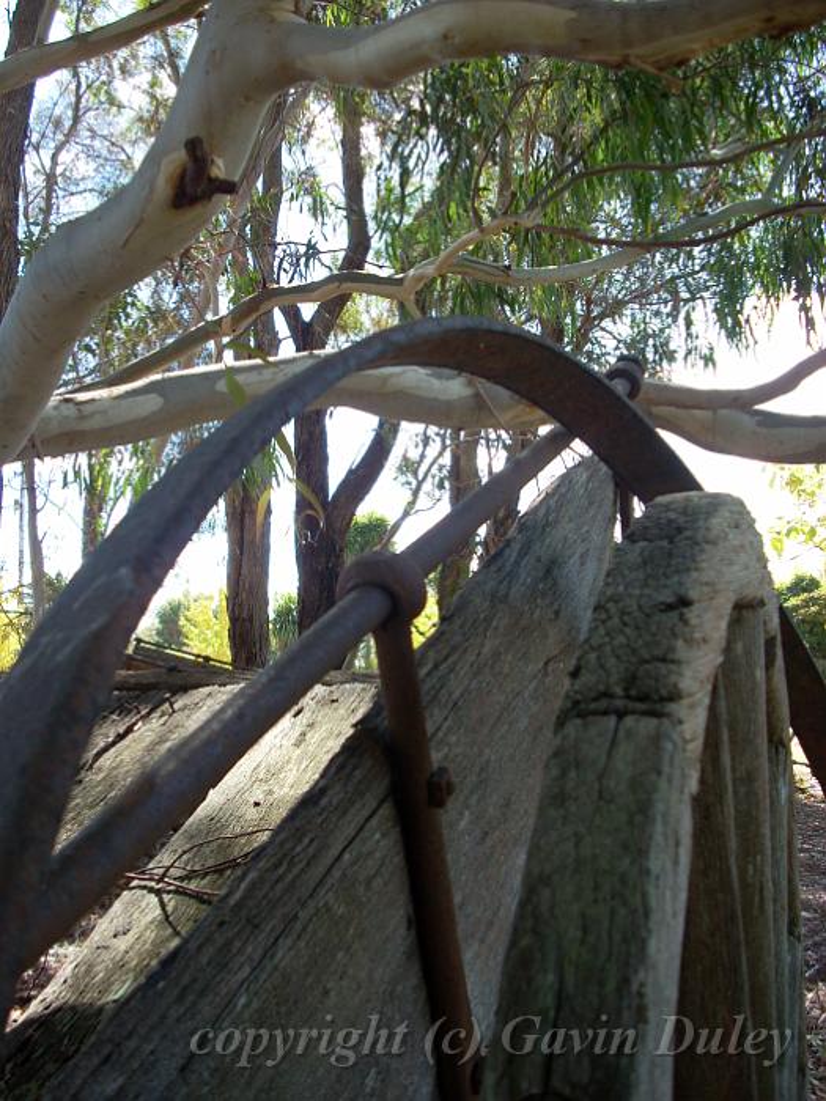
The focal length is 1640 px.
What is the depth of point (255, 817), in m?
1.822
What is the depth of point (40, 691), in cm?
121.5
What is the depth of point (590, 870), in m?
1.264
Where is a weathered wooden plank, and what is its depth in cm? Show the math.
Position in the image: (751, 818)
Edge pixels: (741, 611), (765, 1097)
Span in pixels = sqrt((765 - 741)^2 + (1097 - 611)^2) = 487 px
Actual span: about 42.2 cm
Depth = focal length * actual span / span in pixels = 1640 * 42.2 / 487 = 142.1 cm
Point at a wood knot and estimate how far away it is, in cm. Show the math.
Position in the image: (199, 176)
Edge pixels: (199, 137), (200, 202)
Span in pixels = sqrt((200 - 199)^2 + (202 - 137)^2) = 65 px
Actual span: about 9.5 cm
Depth = focal length * actual span / span in pixels = 1640 * 9.5 / 65 = 239.7 cm
